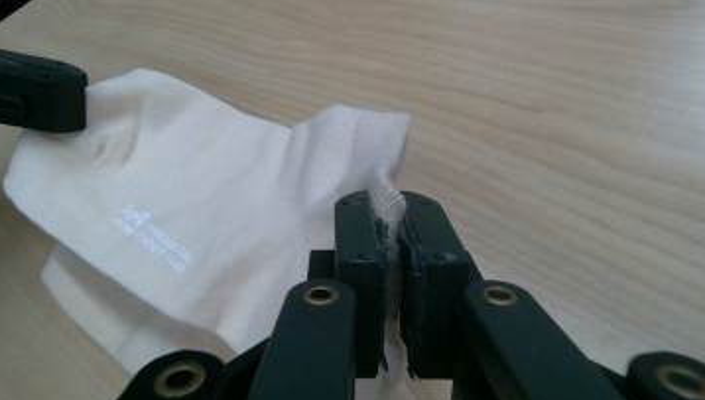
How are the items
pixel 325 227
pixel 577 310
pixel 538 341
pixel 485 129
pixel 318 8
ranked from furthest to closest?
pixel 318 8
pixel 485 129
pixel 577 310
pixel 325 227
pixel 538 341

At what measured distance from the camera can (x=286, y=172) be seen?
14.3 centimetres

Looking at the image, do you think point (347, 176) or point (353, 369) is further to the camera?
point (347, 176)

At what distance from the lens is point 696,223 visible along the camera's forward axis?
0.15 meters

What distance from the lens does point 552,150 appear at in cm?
18.3

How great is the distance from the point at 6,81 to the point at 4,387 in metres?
0.13

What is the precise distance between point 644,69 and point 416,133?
0.353 feet

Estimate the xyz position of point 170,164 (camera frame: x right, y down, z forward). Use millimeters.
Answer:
(-72, -14, 168)

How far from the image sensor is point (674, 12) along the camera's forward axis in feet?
0.70

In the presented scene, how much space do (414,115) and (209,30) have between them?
17.6 cm

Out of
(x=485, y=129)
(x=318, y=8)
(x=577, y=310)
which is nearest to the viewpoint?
(x=577, y=310)

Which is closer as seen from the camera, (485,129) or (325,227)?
(325,227)

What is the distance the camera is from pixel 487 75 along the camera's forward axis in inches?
8.50

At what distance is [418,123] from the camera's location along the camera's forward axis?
20.9cm

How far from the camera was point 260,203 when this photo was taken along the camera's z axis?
137 millimetres

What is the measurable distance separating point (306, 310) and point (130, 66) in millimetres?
295

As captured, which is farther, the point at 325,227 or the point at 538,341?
the point at 325,227

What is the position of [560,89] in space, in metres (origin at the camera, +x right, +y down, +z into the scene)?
(0.097, -0.052, 0.201)

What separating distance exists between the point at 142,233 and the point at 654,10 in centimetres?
25.8

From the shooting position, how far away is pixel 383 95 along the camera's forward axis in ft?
0.74

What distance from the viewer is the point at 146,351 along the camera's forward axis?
0.17m

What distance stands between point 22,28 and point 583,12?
17.39 inches

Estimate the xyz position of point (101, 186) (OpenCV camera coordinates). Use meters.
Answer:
(-0.098, -0.005, 0.165)
